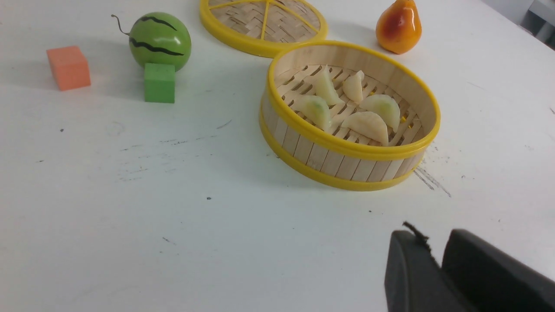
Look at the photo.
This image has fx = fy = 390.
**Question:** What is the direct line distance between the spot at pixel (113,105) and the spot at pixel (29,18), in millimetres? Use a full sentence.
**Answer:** The actual distance between the spot at pixel (113,105) and the spot at pixel (29,18) is close to 222 mm.

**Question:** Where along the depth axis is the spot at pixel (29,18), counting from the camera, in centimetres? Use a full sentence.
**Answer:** The camera is separated from the spot at pixel (29,18) by 55.6 cm.

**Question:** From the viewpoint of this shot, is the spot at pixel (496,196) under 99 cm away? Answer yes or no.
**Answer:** Yes

